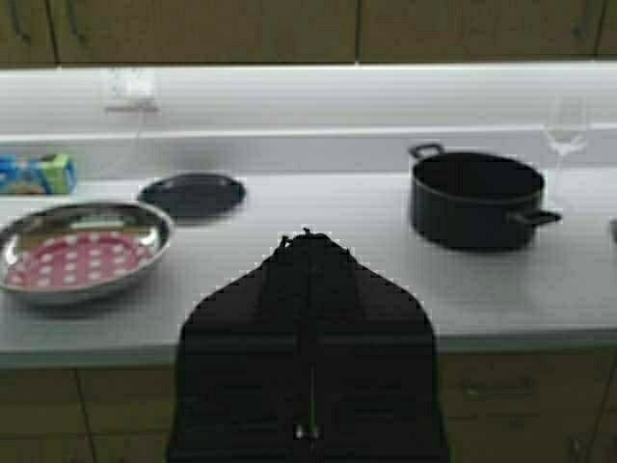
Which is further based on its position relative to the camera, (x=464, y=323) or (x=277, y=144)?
(x=277, y=144)

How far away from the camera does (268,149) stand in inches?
45.14

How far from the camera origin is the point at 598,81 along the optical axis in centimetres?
109.5

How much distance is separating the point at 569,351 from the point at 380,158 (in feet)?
1.670

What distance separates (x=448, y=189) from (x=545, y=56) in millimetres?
322

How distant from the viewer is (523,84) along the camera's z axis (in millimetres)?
1094

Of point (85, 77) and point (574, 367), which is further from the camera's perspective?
point (85, 77)

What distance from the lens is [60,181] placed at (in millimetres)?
1061

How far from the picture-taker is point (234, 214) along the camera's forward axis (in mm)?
995

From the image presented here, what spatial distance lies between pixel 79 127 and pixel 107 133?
51 millimetres

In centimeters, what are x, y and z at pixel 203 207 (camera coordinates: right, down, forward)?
(-21.5, -1.5, 100.8)

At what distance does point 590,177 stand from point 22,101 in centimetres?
104.6

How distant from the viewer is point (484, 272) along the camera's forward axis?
859 millimetres

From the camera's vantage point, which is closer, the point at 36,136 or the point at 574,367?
the point at 574,367

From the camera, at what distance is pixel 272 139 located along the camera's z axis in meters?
1.135

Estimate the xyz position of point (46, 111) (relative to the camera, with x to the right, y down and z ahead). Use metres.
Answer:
(-0.521, -0.190, 1.118)

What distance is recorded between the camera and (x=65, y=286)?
799 millimetres

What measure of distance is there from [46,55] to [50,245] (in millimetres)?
270

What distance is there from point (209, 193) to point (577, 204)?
62.7 cm

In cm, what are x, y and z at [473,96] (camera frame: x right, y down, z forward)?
(24.0, -21.2, 110.2)

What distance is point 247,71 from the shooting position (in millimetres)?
1088
